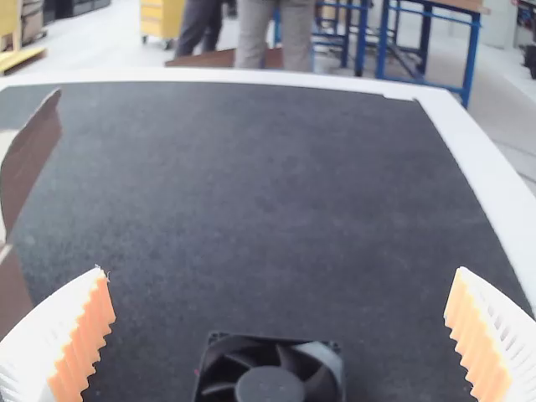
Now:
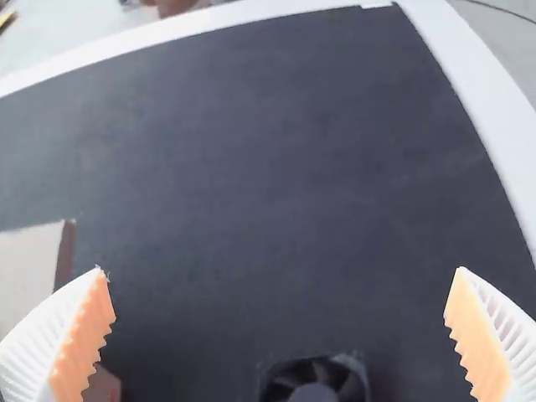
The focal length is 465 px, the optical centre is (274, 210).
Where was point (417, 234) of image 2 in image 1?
[410, 267]
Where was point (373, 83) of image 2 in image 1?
[381, 149]
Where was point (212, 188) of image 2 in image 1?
[200, 191]
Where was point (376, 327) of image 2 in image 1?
[355, 339]
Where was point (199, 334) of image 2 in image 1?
[147, 305]
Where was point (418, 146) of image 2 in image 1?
[419, 202]
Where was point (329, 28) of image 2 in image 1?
[346, 105]
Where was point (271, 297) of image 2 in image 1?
[239, 289]
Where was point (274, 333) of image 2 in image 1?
[234, 322]
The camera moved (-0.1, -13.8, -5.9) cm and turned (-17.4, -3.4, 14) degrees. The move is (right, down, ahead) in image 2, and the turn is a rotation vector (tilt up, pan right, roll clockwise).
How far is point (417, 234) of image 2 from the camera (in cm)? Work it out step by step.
Same point in image 1: (410, 267)
Lens distortion: too large to triangulate
Estimated depth ≈ 48.3 cm
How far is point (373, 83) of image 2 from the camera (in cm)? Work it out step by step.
Same point in image 1: (381, 149)
Lens distortion: too large to triangulate
Estimated depth ≈ 67.7 cm
